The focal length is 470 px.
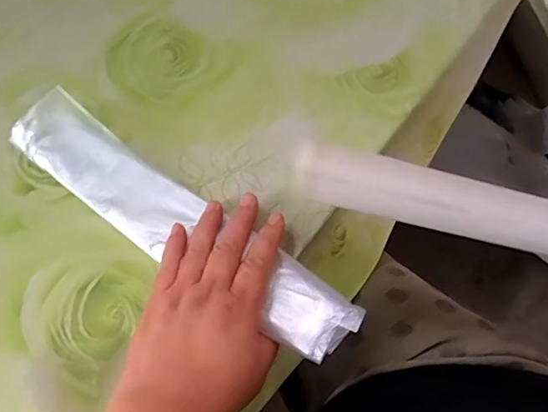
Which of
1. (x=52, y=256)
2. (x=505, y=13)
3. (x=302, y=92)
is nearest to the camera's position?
(x=52, y=256)

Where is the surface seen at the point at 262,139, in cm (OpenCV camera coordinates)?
(-1.0, -5.9, 42.0)

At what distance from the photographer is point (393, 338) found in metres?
0.439

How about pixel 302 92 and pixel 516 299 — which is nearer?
pixel 302 92

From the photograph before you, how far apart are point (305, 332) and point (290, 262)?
57 mm

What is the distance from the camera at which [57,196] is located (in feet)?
1.313

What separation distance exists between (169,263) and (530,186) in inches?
31.11

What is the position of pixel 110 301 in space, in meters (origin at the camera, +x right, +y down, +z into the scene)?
(-0.127, 0.075, 0.369)

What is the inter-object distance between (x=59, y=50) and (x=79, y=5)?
0.055 metres

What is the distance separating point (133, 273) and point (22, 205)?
0.114 m

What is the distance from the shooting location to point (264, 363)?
336 millimetres

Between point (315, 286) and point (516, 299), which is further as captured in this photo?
point (516, 299)

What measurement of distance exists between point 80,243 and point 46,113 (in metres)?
0.114

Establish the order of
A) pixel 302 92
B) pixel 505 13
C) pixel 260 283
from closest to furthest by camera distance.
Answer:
1. pixel 260 283
2. pixel 302 92
3. pixel 505 13

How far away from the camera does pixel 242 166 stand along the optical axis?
1.351 feet

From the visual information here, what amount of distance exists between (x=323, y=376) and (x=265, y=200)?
0.195m

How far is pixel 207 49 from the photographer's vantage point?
46.0 cm

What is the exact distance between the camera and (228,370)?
0.303m

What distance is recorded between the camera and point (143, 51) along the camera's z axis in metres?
0.460

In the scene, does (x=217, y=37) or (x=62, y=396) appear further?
(x=217, y=37)

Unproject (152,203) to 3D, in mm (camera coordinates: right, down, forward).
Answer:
(-100, -2, 392)

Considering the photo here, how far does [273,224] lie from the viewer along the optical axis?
36.3 centimetres

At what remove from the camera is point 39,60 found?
44.7cm
